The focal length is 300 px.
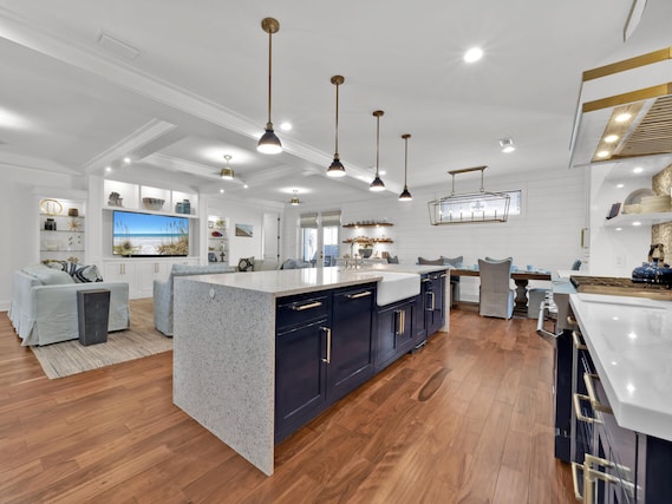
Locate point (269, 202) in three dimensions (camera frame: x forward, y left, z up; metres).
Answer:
(9.74, 2.24, 1.66)

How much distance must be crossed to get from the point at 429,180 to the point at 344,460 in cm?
606

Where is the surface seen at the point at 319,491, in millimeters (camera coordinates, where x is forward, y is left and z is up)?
(1470, 89, -1194)

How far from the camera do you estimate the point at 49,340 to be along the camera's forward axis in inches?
129

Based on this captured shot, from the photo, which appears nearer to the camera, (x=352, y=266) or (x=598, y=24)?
(x=598, y=24)

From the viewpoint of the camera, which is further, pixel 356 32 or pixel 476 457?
pixel 356 32

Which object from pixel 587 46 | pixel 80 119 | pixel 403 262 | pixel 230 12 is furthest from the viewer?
pixel 403 262

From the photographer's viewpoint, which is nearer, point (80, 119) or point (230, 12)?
point (230, 12)

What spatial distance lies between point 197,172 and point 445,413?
5.67 metres

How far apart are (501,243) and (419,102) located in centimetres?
440

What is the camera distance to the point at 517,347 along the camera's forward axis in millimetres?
3686

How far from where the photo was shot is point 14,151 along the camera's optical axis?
483 cm

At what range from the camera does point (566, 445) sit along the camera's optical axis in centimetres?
173

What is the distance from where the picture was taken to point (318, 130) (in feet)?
12.9

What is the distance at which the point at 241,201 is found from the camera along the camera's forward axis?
8947 millimetres

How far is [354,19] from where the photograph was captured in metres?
2.10

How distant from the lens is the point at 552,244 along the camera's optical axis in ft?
19.7

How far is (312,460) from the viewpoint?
5.51 feet

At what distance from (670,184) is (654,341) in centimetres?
304

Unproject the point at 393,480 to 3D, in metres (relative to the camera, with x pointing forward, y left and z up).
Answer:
(1.56, -0.29, -1.20)

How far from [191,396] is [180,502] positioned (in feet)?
2.46

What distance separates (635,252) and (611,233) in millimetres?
318

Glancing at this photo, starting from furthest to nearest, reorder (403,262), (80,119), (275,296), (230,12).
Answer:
(403,262) > (80,119) > (230,12) > (275,296)
